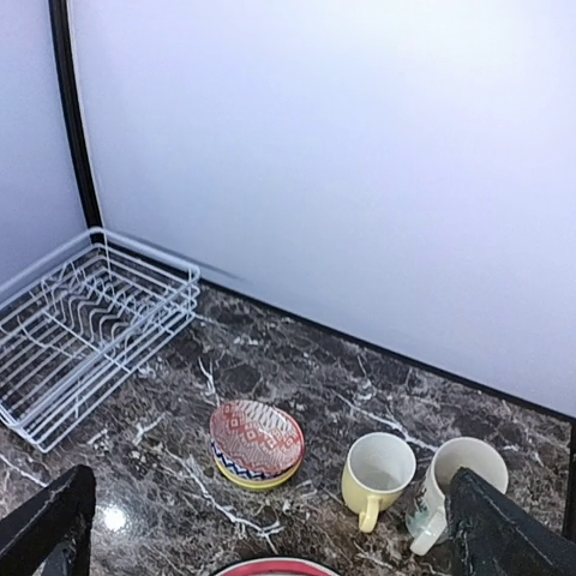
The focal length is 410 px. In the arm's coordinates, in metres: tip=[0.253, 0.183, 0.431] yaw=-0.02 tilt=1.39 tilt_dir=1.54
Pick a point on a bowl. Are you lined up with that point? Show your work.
Bowl: pixel (256, 437)
Spot straight below the gripper: below the image
Error right in the image ≈ -0.013 m
Error up in the image ≈ 0.262 m
Image right, in the arm's axes = (cos(yaw), sin(yaw)) = (cos(-0.02), sin(-0.02)) = (1.000, -0.020)
Image up, in the arm's axes = (-sin(yaw), cos(yaw)) = (0.020, 1.000)
Move = error right · image right + error up · image up = -0.013 · (1.000, -0.020) + 0.262 · (0.020, 1.000) = (-0.008, 0.262) m
Goal = tip + move = (0.253, 0.183) + (-0.008, 0.262) = (0.245, 0.445) m
Distance to move = √((-0.008)² + 0.262²) = 0.262 m
Lined up (within 0.02 m)? 0.262 ≥ 0.02, so no
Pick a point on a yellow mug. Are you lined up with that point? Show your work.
Yellow mug: pixel (379, 468)
Spot straight below the gripper: below the image
Error right in the image ≈ 0.136 m
Error up in the image ≈ 0.195 m
Image right, in the arm's axes = (cos(yaw), sin(yaw)) = (cos(-0.02), sin(-0.02)) = (1.000, -0.020)
Image up, in the arm's axes = (-sin(yaw), cos(yaw)) = (0.020, 1.000)
Move = error right · image right + error up · image up = 0.136 · (1.000, -0.020) + 0.195 · (0.020, 1.000) = (0.140, 0.192) m
Goal = tip + move = (0.253, 0.183) + (0.140, 0.192) = (0.393, 0.375) m
Distance to move = √(0.140² + 0.192²) = 0.238 m
Lined up (within 0.02 m)? 0.238 ≥ 0.02, so no
